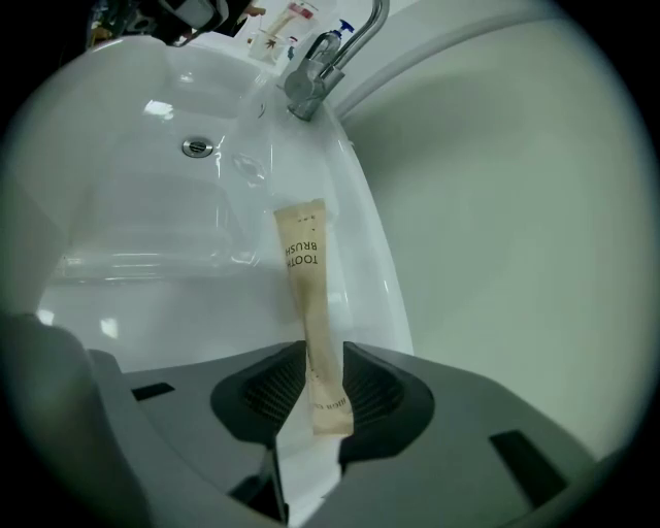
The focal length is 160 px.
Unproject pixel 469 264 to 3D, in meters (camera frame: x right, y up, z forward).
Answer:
(0.233, -0.002, 0.209)

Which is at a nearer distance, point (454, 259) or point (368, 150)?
point (454, 259)

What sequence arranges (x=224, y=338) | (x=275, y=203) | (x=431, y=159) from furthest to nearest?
(x=431, y=159)
(x=275, y=203)
(x=224, y=338)

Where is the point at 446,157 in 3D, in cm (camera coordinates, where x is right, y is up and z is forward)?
(22.6, 20.6, 22.6)

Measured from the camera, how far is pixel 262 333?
0.397 ft

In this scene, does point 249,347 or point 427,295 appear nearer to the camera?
point 249,347

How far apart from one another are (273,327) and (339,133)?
31.7cm

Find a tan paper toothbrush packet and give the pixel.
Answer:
(308, 300)

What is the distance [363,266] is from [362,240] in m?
0.035

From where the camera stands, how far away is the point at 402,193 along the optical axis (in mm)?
297

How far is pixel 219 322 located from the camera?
0.103 metres

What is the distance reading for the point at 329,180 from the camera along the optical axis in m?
0.221

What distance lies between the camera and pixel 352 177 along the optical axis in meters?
0.219

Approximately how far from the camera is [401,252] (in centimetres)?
29.9

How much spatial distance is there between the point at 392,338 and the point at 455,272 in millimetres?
168

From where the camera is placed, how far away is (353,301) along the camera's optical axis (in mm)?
188

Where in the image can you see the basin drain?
(196, 149)

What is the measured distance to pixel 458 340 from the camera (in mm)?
211

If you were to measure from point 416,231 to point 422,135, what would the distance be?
0.222 m
